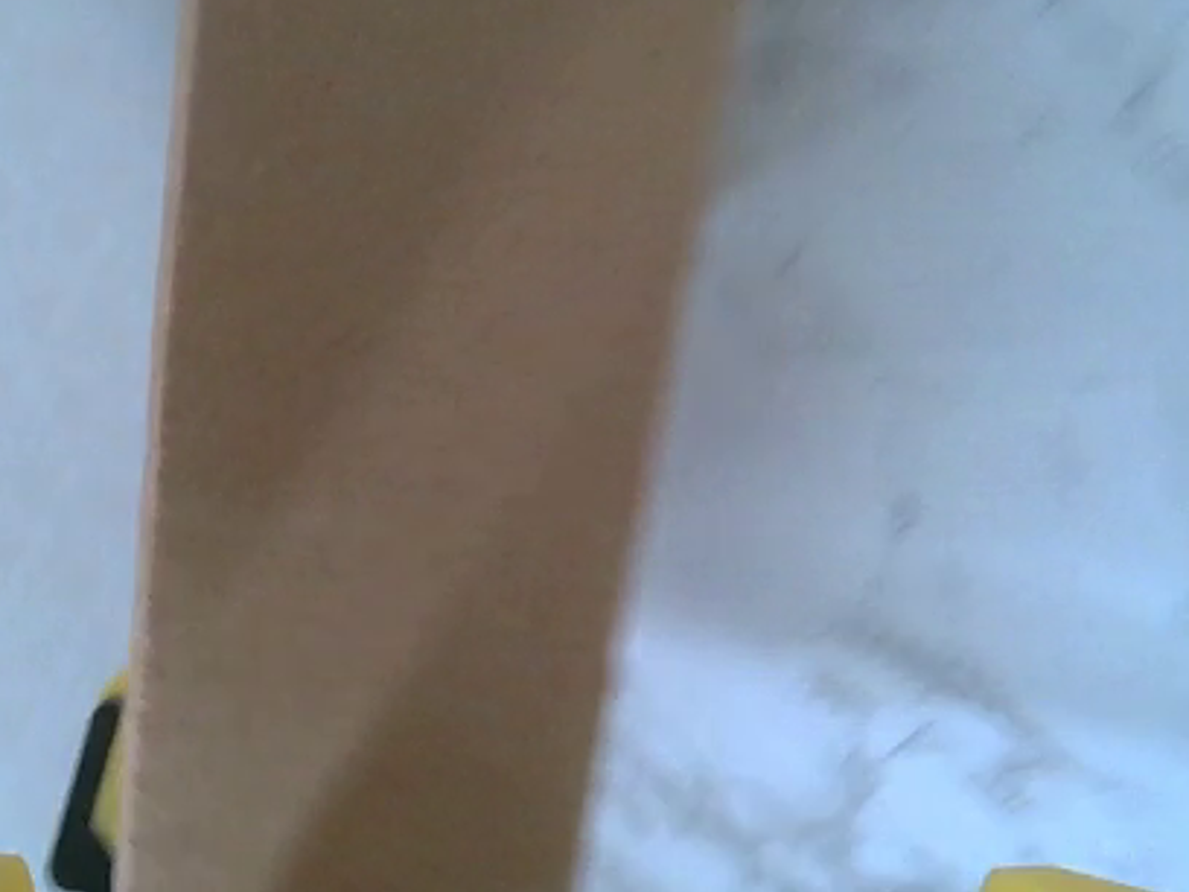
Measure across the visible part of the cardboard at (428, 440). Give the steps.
True size ≈ 4.7 cm
Opposite edges: (153, 420), (641, 457)
Size in pixels = sqrt((641 - 153)^2 + (457 - 420)^2) = 489 px
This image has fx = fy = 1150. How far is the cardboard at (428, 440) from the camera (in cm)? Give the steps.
Distance = focal length * true size / size in pixels = 1150 * 4.7 / 489 = 11.1 cm
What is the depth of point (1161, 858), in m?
0.257
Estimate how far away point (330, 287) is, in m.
0.106
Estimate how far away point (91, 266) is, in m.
0.707
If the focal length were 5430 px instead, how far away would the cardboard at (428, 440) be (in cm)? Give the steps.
Distance = focal length * true size / size in pixels = 5430 * 4.7 / 489 = 52.2 cm
